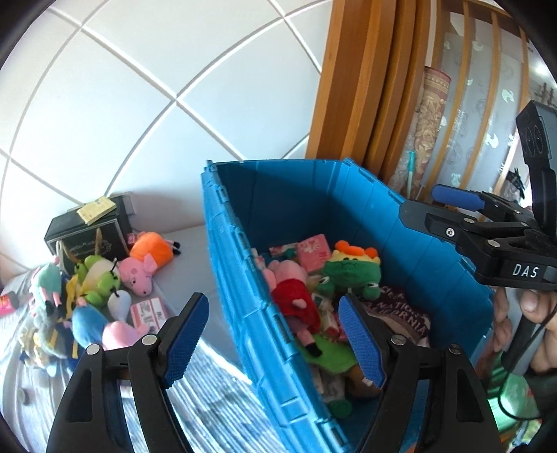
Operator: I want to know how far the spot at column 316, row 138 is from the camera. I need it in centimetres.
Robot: 64 centimetres
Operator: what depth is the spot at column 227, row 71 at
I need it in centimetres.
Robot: 46 centimetres
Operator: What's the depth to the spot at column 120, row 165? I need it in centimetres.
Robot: 48 centimetres
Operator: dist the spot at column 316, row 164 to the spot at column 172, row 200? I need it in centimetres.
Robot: 47 centimetres
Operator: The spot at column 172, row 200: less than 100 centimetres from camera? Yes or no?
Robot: yes
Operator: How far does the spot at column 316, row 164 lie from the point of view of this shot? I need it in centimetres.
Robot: 56 centimetres
